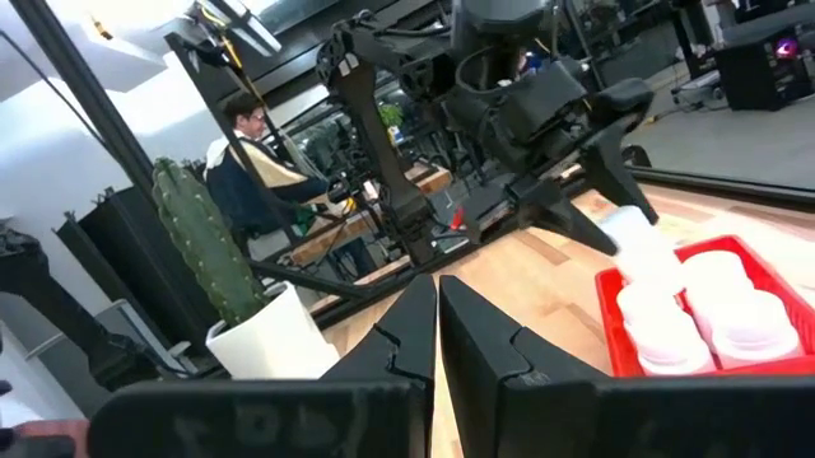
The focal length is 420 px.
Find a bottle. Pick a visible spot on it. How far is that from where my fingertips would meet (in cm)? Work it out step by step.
Where the fingertips would meet: at (445, 296), depth ≈ 10.9 cm
Bottle: at (757, 337), depth ≈ 23.6 cm
Forward = object depth - fingertip depth = 23.6 - 10.9 = 12.7 cm
Right of the fingertips ≈ 19.2 cm
Down from the fingertips ≈ 4.6 cm
Distance = sqrt(forward^2 + right^2 + down^2) = sqrt(12.7^2 + 19.2^2 + 4.6^2) = 23.5 cm
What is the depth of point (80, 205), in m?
3.478
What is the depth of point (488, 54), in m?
0.334
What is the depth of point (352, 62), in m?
0.597
